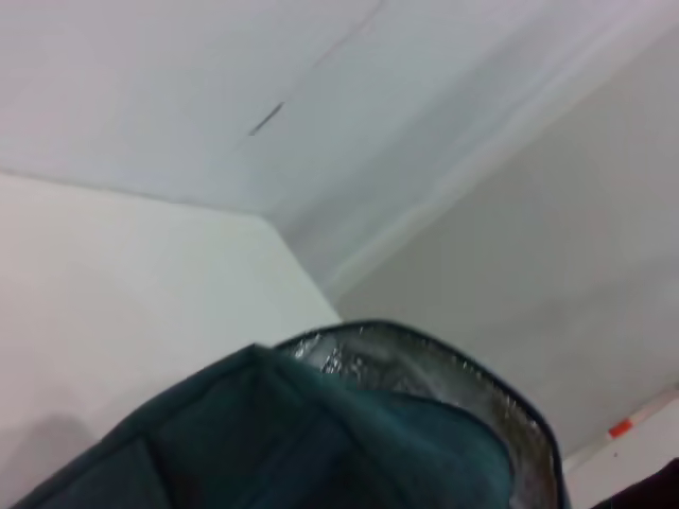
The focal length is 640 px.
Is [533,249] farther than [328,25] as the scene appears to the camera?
Yes

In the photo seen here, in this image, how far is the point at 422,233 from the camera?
1457 mm

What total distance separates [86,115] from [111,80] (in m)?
0.034

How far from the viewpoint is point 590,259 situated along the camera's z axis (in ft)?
4.541

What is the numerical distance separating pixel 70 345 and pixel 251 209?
16.72 inches

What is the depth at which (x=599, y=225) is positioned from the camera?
137.0 centimetres

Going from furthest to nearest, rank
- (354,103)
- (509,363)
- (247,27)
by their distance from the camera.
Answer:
1. (509,363)
2. (354,103)
3. (247,27)

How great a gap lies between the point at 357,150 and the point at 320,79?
22.3cm

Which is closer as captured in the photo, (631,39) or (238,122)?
(238,122)

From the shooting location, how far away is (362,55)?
62.6 centimetres

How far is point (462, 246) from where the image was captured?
1438mm

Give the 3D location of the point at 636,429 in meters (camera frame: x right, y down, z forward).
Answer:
(0.663, 0.378, 1.427)

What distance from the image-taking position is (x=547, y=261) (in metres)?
1.402

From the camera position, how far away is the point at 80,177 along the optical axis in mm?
513

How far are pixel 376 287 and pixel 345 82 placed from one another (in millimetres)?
888

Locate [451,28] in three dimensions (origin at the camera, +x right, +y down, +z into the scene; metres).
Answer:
(0.127, -0.245, 0.694)

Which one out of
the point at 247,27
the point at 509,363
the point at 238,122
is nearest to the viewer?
the point at 247,27

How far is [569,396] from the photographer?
1.420 m

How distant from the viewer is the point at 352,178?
0.919 metres

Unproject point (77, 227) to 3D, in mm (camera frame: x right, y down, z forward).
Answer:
(-186, -22, 477)

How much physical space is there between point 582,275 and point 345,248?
1.762ft

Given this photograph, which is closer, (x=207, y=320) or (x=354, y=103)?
(x=207, y=320)

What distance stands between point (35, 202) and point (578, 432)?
1.283 meters
